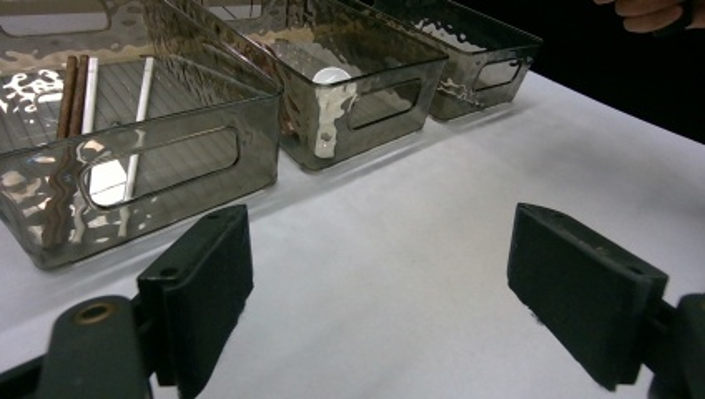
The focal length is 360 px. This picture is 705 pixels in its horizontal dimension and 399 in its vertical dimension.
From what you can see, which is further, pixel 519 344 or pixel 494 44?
pixel 494 44

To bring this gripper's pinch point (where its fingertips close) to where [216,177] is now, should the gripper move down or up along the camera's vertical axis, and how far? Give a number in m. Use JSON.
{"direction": "up", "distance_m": 0.022}

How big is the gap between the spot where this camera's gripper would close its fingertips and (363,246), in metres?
0.133

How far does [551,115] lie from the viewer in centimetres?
45.7

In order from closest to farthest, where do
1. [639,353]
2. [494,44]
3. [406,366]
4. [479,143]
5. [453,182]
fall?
[639,353], [406,366], [453,182], [479,143], [494,44]

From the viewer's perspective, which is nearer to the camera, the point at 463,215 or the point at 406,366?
the point at 406,366

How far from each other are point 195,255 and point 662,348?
0.286ft

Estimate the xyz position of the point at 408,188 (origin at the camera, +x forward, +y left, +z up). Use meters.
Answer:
(0.298, -0.046, 0.009)

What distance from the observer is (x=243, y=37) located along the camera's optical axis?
28.1 cm

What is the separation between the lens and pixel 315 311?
7.99 inches

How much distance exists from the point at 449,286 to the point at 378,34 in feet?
0.981

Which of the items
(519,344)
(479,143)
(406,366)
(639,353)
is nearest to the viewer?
(639,353)

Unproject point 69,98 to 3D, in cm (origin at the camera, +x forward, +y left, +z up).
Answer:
(30.1, 23.8, 8.5)

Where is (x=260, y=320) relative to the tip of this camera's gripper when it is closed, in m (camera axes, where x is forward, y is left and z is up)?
(0.080, 0.059, -0.057)

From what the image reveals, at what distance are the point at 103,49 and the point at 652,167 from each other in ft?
1.971

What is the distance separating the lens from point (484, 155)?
1.169ft

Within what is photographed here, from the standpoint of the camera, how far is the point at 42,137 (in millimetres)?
272

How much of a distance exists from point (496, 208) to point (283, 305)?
0.192m

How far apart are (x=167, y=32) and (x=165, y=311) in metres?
0.366

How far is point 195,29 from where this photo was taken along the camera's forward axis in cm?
29.6

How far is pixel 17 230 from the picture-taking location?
6.75 inches

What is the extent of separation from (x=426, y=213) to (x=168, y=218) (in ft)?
0.591

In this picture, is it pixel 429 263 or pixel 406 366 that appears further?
pixel 429 263

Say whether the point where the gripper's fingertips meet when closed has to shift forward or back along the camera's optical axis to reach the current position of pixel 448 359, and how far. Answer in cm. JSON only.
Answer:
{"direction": "forward", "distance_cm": 8.1}

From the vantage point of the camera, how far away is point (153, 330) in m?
0.064

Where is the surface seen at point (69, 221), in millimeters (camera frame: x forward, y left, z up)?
(181, 143, -11)

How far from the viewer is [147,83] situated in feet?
1.128
